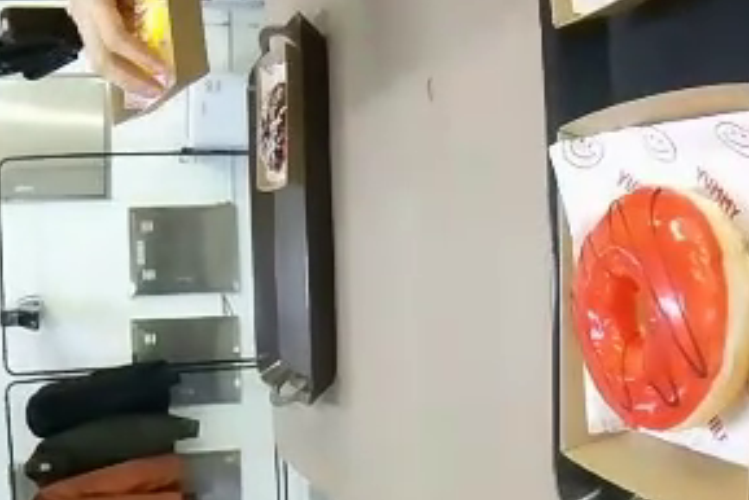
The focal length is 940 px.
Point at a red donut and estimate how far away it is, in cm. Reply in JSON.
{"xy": [664, 296], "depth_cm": 31.9}
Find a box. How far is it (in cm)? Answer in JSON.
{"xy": [729, 496], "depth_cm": 30.5}
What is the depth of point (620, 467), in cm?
37.1
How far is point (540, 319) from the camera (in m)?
0.499
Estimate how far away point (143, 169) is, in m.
3.952
